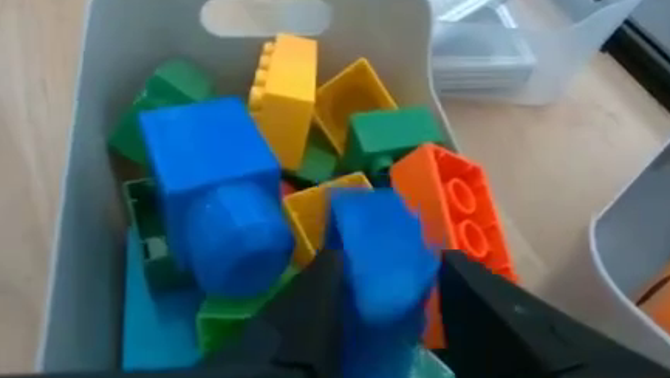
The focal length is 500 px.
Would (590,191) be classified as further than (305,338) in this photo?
Yes

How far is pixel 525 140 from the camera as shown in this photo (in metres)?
0.287

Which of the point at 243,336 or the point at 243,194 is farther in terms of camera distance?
the point at 243,194

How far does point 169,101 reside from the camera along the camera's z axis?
0.565ft

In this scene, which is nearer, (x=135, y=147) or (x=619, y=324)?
(x=619, y=324)

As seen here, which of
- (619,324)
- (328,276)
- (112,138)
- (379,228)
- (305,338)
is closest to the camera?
(305,338)

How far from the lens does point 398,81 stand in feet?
0.764

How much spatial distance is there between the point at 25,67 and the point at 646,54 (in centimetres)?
37.8

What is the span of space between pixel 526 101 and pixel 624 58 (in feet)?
0.327

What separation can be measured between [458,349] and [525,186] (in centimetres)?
19.5

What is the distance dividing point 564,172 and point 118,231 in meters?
0.227

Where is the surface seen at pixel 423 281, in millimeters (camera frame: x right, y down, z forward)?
(18, 19, 101)

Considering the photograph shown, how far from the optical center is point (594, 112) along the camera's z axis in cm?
31.0

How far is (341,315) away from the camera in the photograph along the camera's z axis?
0.083 meters

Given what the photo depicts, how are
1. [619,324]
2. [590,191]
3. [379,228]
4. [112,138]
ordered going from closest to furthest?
[379,228], [619,324], [112,138], [590,191]

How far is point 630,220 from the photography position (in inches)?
9.89

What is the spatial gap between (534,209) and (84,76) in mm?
212

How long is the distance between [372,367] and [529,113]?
0.789 ft

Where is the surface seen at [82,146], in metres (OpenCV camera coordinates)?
(-0.076, -0.013, 0.152)

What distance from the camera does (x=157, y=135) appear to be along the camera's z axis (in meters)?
0.138

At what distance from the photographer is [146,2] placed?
7.90 inches

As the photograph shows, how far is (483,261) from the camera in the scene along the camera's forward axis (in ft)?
0.508

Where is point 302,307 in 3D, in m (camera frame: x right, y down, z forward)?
(-0.005, 0.018, 0.076)
